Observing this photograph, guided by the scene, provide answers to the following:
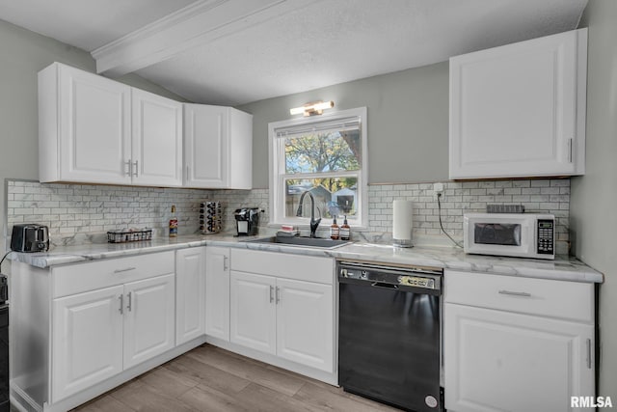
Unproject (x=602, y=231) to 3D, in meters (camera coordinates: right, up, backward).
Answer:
(1.35, -0.12, -1.42)

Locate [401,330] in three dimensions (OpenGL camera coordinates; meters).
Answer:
(0.56, -0.74, -1.84)

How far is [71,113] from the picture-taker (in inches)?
84.0

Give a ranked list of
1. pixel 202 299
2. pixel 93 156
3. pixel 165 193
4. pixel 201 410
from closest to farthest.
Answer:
pixel 201 410, pixel 93 156, pixel 202 299, pixel 165 193

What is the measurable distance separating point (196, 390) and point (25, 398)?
1.03 meters

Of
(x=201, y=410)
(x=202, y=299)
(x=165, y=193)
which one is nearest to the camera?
(x=201, y=410)

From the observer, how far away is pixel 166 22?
7.02 ft

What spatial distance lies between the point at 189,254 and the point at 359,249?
1.41 m

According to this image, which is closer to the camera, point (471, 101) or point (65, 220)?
point (471, 101)

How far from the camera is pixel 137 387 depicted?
2.11 meters

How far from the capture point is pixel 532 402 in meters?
1.54

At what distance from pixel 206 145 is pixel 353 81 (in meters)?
1.51

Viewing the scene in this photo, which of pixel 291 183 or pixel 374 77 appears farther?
pixel 291 183

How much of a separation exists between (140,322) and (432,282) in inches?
79.1

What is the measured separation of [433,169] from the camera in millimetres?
2416

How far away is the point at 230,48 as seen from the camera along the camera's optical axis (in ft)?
7.55

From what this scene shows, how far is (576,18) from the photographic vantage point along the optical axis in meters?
1.81

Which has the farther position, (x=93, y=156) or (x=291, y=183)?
(x=291, y=183)

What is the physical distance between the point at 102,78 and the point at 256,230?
1828 mm

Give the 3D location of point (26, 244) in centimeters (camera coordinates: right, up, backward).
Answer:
(-182, -25, -199)

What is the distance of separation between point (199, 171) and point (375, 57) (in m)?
1.87

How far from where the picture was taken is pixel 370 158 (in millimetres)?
2688

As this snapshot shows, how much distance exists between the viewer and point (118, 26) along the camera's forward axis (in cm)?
220
